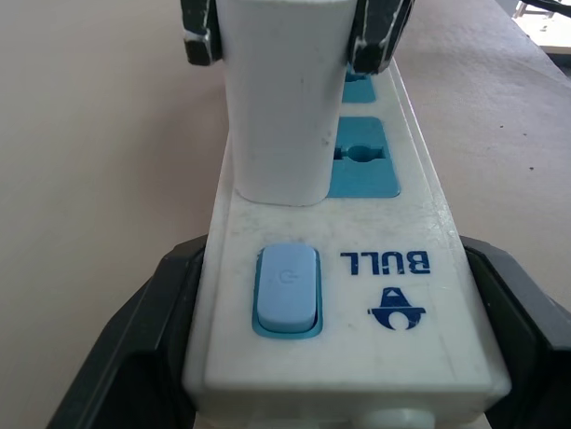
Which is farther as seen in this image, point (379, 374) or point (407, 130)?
point (407, 130)

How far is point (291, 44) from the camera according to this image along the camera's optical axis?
0.201 ft

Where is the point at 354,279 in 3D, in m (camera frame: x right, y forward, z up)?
(0.014, 0.076, -0.014)

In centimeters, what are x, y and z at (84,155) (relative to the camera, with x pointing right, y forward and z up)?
(-7.8, 14.2, 2.3)

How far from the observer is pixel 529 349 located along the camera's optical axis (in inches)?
2.37

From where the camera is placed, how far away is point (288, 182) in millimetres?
86

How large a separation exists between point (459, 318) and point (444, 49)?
19.0 cm

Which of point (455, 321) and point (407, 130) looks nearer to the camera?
point (455, 321)

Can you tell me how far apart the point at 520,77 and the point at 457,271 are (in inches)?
6.65

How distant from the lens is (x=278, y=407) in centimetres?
6.7

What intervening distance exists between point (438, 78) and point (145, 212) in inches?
6.22

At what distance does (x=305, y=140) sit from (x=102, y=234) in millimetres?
77

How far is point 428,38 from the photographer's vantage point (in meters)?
0.218

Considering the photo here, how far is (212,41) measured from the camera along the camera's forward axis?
65mm

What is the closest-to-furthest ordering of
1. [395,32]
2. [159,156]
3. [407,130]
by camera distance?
[395,32] < [407,130] < [159,156]

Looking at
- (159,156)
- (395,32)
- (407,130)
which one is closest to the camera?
(395,32)

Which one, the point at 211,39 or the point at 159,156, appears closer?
the point at 211,39

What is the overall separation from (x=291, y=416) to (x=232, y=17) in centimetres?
7.2

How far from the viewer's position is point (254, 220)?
0.288 feet

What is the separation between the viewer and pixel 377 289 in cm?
7.5

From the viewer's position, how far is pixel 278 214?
0.089m

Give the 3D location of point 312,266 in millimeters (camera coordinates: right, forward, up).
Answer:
(5, 75, -11)

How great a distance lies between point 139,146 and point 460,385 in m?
0.133
